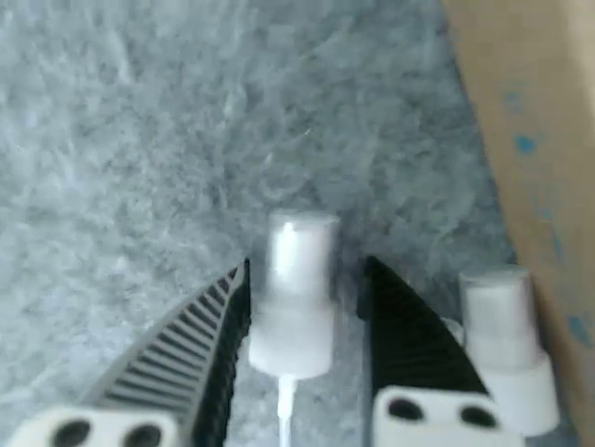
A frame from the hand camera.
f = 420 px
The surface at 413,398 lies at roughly 76 mm from the camera.
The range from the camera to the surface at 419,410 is 75 mm.
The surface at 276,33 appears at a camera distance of 104 mm.
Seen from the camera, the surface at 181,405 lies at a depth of 79 mm.
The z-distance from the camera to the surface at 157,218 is 118 mm.
